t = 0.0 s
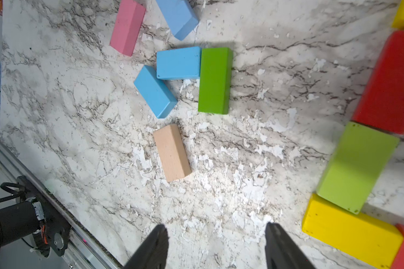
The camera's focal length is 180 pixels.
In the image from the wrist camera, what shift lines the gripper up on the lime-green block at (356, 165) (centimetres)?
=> 10.8 right, 0.5 up
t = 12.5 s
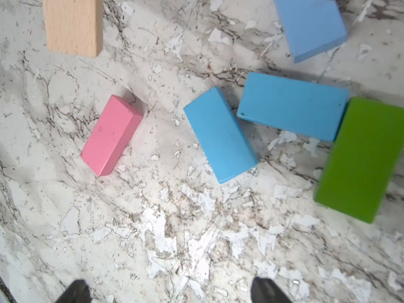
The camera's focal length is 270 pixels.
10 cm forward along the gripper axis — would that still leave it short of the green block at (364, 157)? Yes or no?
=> No.
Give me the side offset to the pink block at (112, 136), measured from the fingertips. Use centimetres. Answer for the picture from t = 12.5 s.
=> 4.5 left
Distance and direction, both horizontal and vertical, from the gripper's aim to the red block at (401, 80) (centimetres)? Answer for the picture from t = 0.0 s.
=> 12.7 right, 6.2 up
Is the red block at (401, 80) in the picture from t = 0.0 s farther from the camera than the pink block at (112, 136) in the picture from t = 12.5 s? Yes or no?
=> No.
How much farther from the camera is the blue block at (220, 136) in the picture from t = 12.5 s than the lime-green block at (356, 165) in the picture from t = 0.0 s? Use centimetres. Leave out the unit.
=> 4.5
